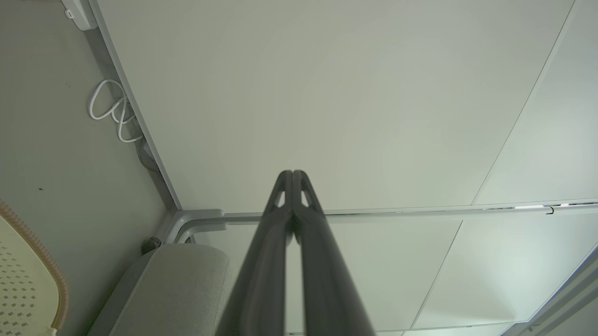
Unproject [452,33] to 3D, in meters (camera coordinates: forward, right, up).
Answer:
(0.563, 0.391, 0.324)

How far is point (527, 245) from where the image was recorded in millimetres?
996

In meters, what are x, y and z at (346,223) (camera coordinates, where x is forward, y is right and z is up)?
(0.936, 0.196, -0.257)

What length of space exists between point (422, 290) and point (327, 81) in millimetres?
1258

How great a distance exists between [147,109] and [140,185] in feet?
0.92

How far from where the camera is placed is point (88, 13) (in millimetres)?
531

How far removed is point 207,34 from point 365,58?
407 mm

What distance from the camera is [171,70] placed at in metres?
0.61

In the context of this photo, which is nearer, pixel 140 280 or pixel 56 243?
pixel 56 243

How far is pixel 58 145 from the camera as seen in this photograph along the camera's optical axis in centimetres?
49.2

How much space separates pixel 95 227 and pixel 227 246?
547mm

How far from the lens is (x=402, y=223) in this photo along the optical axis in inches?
36.46

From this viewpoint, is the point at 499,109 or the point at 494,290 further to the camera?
the point at 494,290

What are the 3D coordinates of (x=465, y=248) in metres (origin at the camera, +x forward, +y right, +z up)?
(1.005, 0.751, -0.397)

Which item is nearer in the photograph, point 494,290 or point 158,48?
point 158,48

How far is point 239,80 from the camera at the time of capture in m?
0.63

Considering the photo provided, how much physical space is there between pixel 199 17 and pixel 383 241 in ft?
3.39

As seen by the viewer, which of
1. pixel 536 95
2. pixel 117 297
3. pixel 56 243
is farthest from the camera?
pixel 536 95

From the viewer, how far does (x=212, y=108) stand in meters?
0.67

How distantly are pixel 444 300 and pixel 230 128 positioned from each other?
1500mm

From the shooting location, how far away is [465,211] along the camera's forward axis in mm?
894

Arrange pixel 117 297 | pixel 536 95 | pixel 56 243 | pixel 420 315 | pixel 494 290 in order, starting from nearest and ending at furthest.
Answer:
1. pixel 56 243
2. pixel 117 297
3. pixel 536 95
4. pixel 494 290
5. pixel 420 315

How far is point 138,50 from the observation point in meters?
0.57
